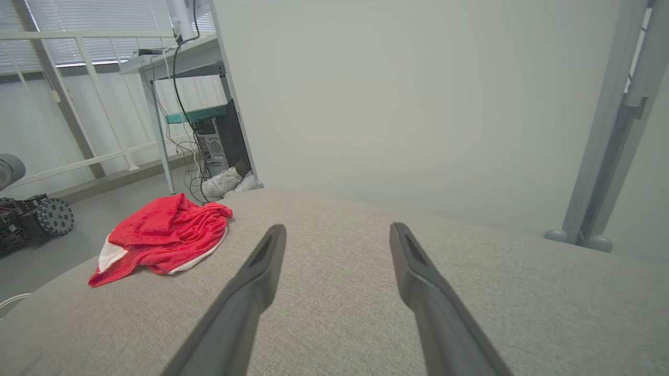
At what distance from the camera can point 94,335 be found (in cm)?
25.1

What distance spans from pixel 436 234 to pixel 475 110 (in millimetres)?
340

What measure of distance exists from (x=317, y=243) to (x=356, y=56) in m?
0.51

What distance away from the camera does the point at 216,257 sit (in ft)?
1.10

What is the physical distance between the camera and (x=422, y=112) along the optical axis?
0.59 metres

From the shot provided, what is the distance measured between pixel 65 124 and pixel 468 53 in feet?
7.83

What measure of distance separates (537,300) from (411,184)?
0.48 m

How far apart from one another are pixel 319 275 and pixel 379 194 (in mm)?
511

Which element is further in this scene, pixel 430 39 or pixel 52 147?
pixel 52 147

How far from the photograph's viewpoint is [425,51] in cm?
53.4

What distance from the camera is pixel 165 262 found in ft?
1.03

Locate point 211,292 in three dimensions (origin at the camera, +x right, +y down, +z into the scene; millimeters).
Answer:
(-132, 90, 276)

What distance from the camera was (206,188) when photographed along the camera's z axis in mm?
1270

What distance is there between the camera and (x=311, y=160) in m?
0.84

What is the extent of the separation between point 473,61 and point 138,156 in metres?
2.48

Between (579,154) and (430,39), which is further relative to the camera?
(430,39)

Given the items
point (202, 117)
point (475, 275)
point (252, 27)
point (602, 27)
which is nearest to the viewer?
point (475, 275)

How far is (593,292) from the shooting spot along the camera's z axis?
22.0 cm

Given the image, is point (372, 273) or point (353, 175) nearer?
point (372, 273)

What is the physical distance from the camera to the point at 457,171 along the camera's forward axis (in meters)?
0.60

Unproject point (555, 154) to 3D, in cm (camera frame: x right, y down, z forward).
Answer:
(42.1, -10.4, 47.8)

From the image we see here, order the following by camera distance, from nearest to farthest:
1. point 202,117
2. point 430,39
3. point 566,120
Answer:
point 566,120 → point 430,39 → point 202,117

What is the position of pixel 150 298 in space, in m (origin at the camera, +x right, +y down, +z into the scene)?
(-0.204, 0.100, 0.282)
